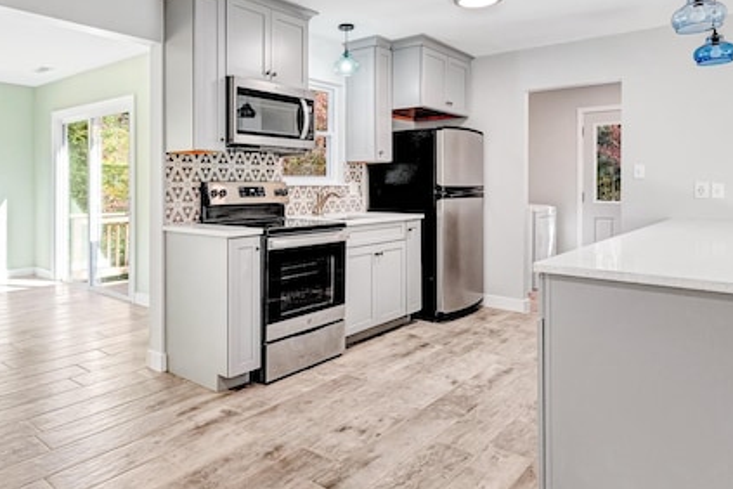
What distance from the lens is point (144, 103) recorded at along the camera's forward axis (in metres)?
4.90

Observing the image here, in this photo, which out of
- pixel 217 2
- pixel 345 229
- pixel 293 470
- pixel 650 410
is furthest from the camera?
pixel 345 229

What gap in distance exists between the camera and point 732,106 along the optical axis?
13.4 feet

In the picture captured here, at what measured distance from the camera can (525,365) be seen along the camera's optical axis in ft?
12.0

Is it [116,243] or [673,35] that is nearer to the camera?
[673,35]

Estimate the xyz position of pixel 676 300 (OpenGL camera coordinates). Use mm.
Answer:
(924, -161, -1744)

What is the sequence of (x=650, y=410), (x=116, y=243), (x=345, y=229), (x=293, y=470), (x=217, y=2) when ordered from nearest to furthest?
(x=650, y=410)
(x=293, y=470)
(x=217, y=2)
(x=345, y=229)
(x=116, y=243)

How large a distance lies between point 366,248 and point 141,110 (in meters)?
2.73

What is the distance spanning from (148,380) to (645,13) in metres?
4.21

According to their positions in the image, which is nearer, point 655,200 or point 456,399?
point 456,399

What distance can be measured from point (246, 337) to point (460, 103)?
124 inches

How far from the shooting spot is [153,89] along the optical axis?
321 cm

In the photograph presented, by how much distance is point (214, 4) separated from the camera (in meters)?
3.04

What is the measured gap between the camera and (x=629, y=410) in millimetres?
1845

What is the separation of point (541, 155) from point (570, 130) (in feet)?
1.51

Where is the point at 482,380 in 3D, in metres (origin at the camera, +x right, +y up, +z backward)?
(0.68, -0.80, -3.38)

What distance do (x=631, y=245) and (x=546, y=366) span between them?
33.6 inches

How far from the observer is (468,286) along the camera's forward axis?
196 inches

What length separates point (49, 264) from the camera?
20.7 feet

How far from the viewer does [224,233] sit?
9.62 feet

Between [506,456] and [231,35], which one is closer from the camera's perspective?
[506,456]

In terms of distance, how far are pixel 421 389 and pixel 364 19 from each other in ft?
8.76

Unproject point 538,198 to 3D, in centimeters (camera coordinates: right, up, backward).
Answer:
(217, 61, -710)
